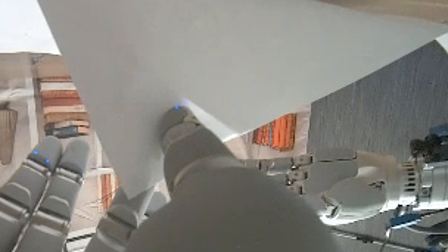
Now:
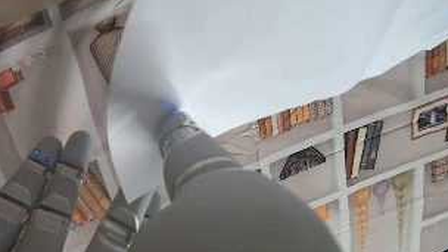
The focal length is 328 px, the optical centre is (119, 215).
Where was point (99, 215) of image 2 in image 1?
out of view
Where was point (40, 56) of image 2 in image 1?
out of view
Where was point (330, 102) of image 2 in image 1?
hidden
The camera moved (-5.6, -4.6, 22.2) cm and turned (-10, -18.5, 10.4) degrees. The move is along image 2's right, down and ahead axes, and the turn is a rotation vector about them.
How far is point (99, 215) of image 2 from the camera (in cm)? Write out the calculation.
In image 1: out of view, so can't triangulate
Depth by eye ≈ 65.6 cm
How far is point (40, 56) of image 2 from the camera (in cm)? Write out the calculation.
In image 1: out of view, so can't triangulate
Depth by eye ≈ 54.1 cm
